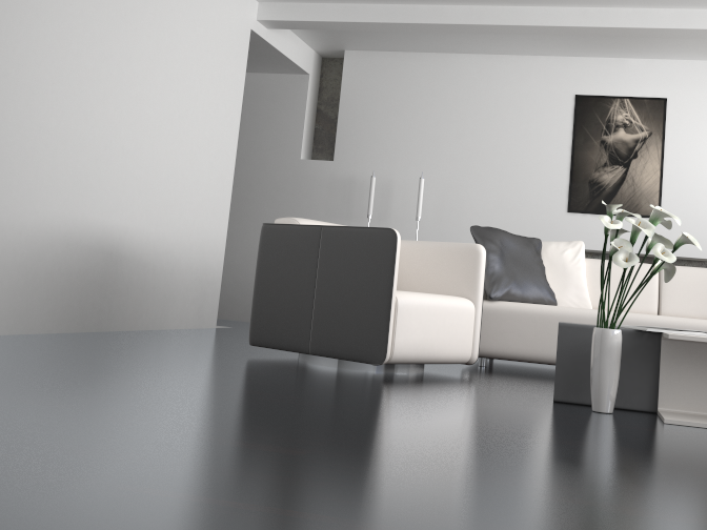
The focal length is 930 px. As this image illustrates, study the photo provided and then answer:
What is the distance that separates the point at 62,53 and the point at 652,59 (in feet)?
16.0

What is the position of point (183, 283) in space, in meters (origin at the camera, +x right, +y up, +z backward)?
(-1.14, -0.12, -6.33)

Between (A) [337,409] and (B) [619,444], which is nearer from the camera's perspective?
(B) [619,444]

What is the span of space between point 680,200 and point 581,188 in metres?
0.79

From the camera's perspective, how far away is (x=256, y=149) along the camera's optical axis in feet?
27.6

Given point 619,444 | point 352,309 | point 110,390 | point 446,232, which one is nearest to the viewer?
point 619,444

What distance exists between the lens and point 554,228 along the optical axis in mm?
7641

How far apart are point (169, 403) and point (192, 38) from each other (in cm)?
388

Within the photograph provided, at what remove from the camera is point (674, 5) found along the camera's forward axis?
6.12 m

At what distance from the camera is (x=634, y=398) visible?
365 cm

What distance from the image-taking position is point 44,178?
15.5 feet

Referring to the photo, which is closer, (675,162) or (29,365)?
(29,365)

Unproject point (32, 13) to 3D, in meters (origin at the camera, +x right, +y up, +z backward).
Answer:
(-1.56, 1.22, -4.48)

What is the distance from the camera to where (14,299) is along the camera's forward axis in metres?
4.62

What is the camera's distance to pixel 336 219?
8169 mm

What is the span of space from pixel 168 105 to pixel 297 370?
2487 millimetres

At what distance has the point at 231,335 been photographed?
6132 mm

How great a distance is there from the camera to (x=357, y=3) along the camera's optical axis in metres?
6.82

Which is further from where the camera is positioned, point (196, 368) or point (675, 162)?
point (675, 162)

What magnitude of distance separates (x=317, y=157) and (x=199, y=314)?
8.08 feet

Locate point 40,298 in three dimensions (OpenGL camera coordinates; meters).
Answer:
(-1.58, -0.16, -4.82)

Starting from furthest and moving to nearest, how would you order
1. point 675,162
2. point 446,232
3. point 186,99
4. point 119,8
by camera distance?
point 446,232
point 675,162
point 186,99
point 119,8

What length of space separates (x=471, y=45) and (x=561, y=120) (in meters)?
0.98
